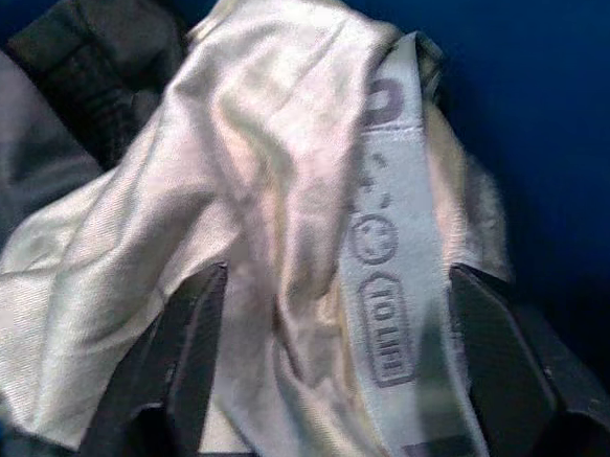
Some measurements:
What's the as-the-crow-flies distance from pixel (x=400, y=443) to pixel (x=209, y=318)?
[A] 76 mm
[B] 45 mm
A
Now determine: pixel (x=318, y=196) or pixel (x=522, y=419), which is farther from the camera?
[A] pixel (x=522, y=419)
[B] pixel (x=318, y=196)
B
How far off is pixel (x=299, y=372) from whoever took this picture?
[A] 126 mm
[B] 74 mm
A
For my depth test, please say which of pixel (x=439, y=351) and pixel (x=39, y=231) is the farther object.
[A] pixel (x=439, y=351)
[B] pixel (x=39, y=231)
B
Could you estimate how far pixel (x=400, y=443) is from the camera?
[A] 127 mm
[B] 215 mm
A
